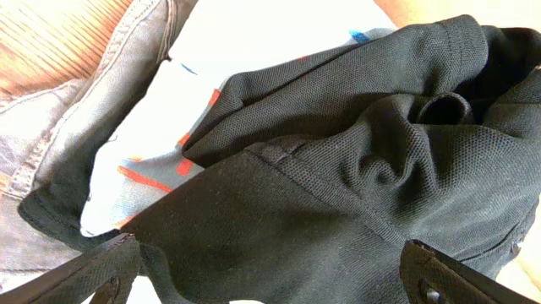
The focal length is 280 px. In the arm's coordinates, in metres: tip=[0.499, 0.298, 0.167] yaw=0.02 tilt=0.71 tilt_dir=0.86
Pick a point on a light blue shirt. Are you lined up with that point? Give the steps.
Light blue shirt: at (144, 143)
Spot straight below the gripper: (250, 239)
Gap right in the image ≈ -0.036 m
Gap up in the image ≈ 0.040 m
Image right, in the arm's axes = (cos(yaw), sin(yaw)) = (cos(0.02), sin(0.02)) = (1.000, 0.020)
Image up, in the arm's axes = (-sin(yaw), cos(yaw)) = (-0.020, 1.000)
Move = gap right * image right + gap up * image up = -0.036 * (1.000, 0.020) + 0.040 * (-0.020, 1.000) = (-0.037, 0.039) m
New position = tip + move = (0.499, 0.298) + (-0.037, 0.039) = (0.462, 0.337) m
Distance to move = sqrt((-0.037)^2 + 0.039^2) = 0.054 m
Lined up (within 0.02 m)? 0.054 >= 0.02, so no
